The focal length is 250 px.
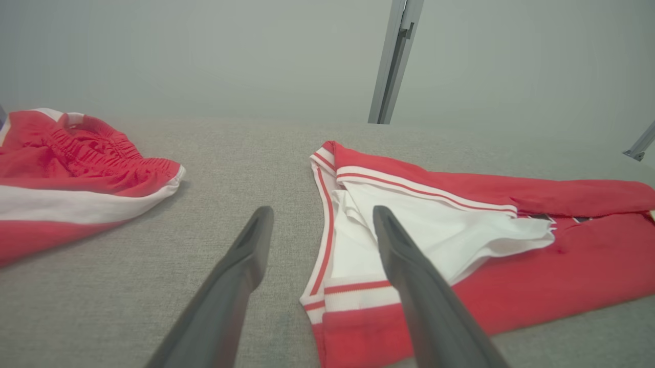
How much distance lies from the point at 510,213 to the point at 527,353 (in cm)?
10.5

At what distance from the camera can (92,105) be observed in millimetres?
612

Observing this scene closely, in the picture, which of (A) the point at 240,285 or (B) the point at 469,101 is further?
(B) the point at 469,101

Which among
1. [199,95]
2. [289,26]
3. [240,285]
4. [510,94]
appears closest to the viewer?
[240,285]

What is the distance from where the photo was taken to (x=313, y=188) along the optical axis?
241 millimetres

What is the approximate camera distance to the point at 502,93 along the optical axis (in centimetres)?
69.6

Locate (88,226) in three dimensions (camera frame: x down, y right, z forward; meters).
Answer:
(0.021, -0.166, 0.170)

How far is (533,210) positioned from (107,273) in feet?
1.125

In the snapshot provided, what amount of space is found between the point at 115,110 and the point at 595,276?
35.61 inches

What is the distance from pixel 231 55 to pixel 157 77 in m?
0.189

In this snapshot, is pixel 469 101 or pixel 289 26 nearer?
pixel 289 26

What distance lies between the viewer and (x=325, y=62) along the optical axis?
1.990ft

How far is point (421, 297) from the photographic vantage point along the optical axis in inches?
2.56

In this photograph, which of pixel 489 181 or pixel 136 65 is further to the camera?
pixel 136 65

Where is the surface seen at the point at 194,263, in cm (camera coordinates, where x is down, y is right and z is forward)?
(4.5, -8.9, 16.8)

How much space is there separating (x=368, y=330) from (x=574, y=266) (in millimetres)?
177

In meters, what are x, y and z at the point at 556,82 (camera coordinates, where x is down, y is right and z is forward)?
(-0.327, 0.656, 0.686)

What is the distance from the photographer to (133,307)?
0.144 meters

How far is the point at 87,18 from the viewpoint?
49.8 centimetres

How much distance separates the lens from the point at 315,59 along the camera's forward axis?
60.0 centimetres

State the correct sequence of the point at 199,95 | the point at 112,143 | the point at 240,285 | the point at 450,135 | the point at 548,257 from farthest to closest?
the point at 199,95 → the point at 450,135 → the point at 112,143 → the point at 548,257 → the point at 240,285

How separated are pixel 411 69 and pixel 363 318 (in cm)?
67.5

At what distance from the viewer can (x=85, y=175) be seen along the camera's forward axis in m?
0.198
